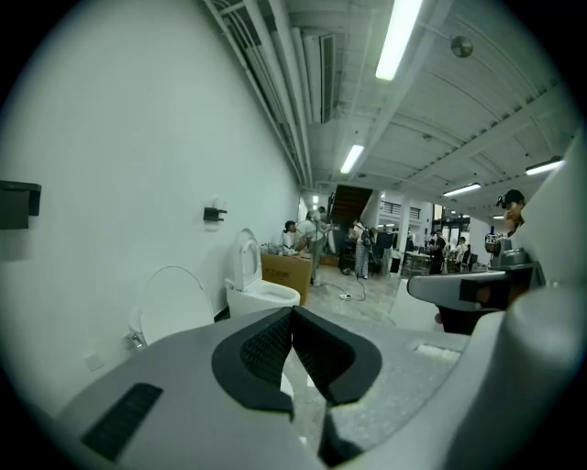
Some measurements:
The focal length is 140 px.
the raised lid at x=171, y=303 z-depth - 0.43m
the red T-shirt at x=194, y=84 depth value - not in this picture
